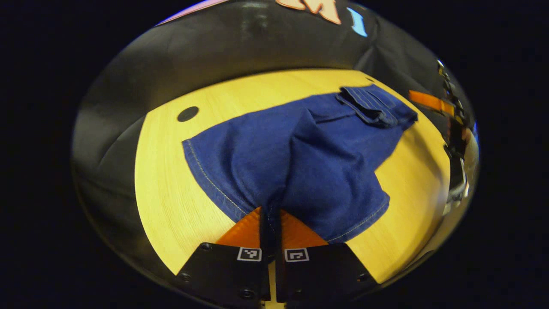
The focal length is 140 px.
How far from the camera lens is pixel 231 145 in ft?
0.66

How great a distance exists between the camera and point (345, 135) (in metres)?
0.21

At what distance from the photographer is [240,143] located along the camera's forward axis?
0.20m

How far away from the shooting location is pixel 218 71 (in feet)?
0.97

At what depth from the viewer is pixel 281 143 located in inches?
7.93

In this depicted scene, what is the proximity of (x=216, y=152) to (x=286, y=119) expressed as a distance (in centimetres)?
13.2

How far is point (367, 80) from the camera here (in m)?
0.46

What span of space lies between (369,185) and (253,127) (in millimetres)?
207

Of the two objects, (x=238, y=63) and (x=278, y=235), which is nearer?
(x=278, y=235)

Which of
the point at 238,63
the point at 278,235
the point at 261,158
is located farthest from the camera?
the point at 238,63

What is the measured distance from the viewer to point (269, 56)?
1.062 feet

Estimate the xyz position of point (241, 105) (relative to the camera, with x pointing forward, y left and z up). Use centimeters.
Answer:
(28.3, 7.3, 13.0)

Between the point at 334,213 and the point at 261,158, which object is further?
the point at 261,158

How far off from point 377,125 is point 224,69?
0.43 metres

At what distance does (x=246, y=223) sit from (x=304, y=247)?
0.176 feet

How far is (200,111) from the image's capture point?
0.886 feet

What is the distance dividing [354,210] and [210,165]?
0.20m

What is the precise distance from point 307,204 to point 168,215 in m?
0.19

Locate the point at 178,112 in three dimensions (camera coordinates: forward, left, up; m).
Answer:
(0.271, 0.242, 0.128)

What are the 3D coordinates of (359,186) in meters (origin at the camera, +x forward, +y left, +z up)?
(0.154, -0.114, -0.045)

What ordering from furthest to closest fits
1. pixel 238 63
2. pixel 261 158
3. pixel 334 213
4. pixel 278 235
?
pixel 238 63, pixel 261 158, pixel 334 213, pixel 278 235

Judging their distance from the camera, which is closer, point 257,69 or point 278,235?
point 278,235

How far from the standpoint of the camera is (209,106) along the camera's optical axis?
0.927ft
